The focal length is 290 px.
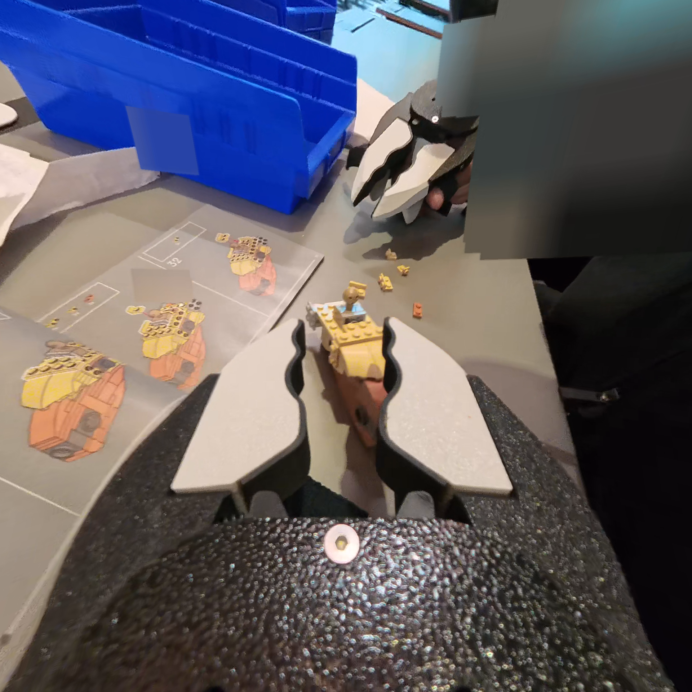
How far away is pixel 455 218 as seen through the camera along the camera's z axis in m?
0.389

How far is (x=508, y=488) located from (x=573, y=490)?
0.014m

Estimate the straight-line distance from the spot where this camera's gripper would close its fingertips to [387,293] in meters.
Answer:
0.144

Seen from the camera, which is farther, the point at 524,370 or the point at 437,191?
the point at 437,191

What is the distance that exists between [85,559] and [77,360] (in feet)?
0.425

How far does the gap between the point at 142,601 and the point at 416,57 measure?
5.894ft

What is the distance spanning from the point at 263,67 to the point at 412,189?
29.3 cm

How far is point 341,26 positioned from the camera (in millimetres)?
1379

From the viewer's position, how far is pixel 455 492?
61 mm

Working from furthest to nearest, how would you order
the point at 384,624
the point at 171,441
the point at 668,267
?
1. the point at 668,267
2. the point at 171,441
3. the point at 384,624

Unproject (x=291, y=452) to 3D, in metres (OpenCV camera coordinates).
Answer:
(-0.013, 0.025, 0.069)

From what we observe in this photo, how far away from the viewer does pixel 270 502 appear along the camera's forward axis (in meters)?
0.058

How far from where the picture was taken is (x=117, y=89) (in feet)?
0.812

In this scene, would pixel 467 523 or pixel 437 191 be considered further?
pixel 437 191

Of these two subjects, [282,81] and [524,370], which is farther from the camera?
[282,81]

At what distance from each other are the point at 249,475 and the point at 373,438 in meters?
0.111

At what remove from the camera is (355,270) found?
0.284m

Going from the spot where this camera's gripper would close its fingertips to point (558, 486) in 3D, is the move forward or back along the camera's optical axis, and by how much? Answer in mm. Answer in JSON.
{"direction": "back", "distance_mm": 81}

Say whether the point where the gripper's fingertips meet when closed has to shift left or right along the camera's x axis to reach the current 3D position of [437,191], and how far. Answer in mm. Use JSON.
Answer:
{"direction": "right", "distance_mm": 89}

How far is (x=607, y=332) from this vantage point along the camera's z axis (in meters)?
0.246

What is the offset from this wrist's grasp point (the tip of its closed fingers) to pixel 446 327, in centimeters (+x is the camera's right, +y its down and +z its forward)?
(9.2, -0.6, 12.3)

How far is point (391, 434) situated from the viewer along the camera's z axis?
0.240 feet

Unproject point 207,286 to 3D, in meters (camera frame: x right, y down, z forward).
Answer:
(-0.109, -0.047, 0.227)

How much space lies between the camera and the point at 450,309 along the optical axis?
0.282 m

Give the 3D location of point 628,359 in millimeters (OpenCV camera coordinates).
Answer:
(218, 11, 223)

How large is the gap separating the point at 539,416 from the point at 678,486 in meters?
0.079

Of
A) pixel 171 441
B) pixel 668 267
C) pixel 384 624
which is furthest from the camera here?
pixel 668 267
